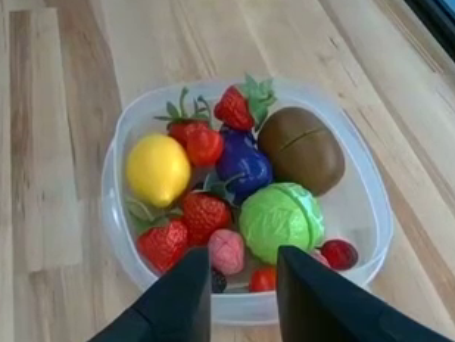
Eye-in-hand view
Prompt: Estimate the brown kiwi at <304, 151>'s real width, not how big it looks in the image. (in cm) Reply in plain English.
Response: The brown kiwi at <304, 151> measures 4.5 centimetres across.

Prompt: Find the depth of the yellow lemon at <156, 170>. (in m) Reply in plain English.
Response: The camera sees the yellow lemon at <156, 170> at a depth of 0.304 metres.

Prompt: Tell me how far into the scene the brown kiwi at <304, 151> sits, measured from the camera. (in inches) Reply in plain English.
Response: Relative to the camera, the brown kiwi at <304, 151> sits at a depth of 12.2 inches.

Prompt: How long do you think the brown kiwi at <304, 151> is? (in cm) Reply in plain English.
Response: At its longest, the brown kiwi at <304, 151> measures roughly 6.4 centimetres.

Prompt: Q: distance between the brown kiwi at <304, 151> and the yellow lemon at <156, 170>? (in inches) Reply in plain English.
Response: A string stretched from the brown kiwi at <304, 151> to the yellow lemon at <156, 170> would measure 3.8 inches.

